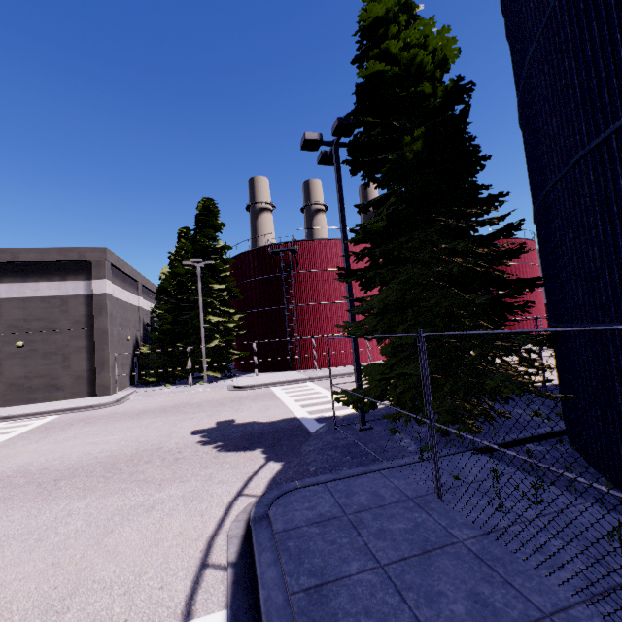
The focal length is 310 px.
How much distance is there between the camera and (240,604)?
3.93m

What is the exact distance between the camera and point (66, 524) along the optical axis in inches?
248

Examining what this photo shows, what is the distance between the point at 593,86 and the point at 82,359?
1113 inches

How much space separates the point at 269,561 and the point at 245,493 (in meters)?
2.79

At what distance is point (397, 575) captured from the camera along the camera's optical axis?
154 inches

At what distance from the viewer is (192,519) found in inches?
239

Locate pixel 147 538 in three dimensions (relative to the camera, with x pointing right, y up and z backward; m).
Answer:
(-2.94, -4.09, -5.58)

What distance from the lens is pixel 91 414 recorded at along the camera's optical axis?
1738cm

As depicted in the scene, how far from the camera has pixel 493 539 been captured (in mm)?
4406

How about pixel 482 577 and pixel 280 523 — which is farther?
pixel 280 523

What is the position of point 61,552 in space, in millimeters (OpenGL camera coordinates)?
(-4333, -4198, -5406)

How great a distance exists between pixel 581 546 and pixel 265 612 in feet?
13.7

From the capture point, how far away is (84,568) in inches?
195

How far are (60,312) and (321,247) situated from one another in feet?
69.8

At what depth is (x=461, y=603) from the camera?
3465mm

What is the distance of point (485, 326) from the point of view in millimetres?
7516

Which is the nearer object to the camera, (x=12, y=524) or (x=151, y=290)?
(x=12, y=524)

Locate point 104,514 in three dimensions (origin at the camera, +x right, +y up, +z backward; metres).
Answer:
(-4.34, -4.28, -6.54)

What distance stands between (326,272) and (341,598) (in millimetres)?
26887

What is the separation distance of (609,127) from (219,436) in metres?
12.6

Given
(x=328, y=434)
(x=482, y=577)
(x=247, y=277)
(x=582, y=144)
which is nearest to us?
(x=482, y=577)

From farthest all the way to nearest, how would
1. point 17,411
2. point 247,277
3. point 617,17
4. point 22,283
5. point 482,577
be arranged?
point 247,277
point 22,283
point 17,411
point 617,17
point 482,577

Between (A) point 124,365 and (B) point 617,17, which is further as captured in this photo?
(A) point 124,365
